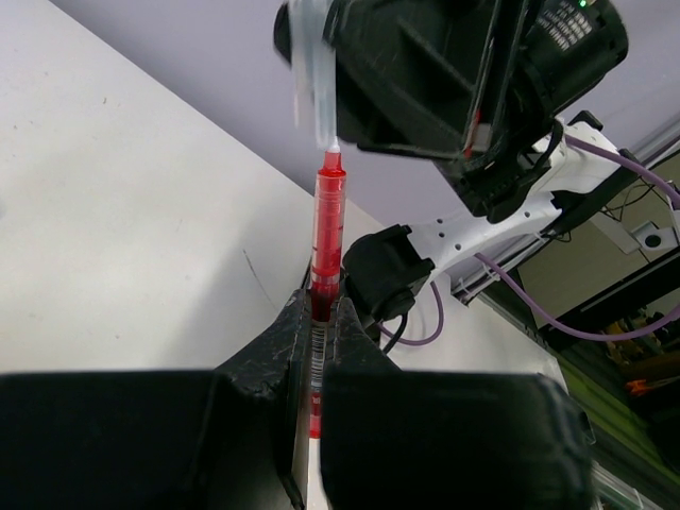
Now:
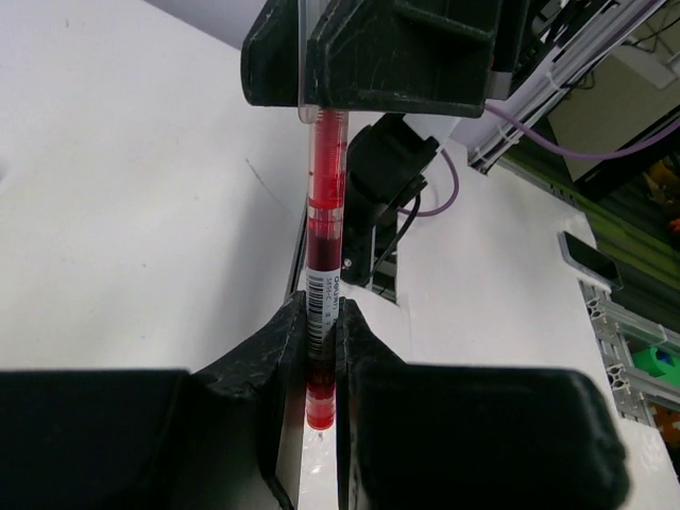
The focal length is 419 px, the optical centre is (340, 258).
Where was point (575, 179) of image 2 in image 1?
[539, 326]
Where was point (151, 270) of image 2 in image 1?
[123, 342]
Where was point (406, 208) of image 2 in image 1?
[390, 329]
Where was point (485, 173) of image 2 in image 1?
[466, 304]
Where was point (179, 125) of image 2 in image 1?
[185, 206]
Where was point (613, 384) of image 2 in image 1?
out of view
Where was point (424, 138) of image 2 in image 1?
[422, 258]
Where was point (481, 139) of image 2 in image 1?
[465, 272]
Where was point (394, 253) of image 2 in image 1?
hidden
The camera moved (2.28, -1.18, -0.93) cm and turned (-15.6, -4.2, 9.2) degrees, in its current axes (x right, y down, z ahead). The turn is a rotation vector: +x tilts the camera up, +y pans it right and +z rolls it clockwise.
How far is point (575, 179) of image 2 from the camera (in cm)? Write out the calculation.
In image 1: (539, 326)
Lens distortion: small
Without the rotation = (539, 326) rotated by (15.6, 4.2, -9.2) degrees = (578, 175)
Disparity in y = 175 - 179 = -4 px, too small to triangulate
Estimated depth: about 308.2 cm
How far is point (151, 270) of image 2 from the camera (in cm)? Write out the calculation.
In image 1: (123, 342)
Lens distortion: small
Without the rotation = (123, 342) rotated by (15.6, 4.2, -9.2) degrees = (172, 256)
Disparity in x = 172 - 151 = 21 px
Pixels from centre = 172 - 340 = -168 px
Depth = (focal length * move right - pixels from centre * move ahead) / disparity = (419 * 2.28 - (-168) * (-0.93)) / 21 = (955.32 - 156.24) / 21 = 799.08 / 21 = 38.1 cm
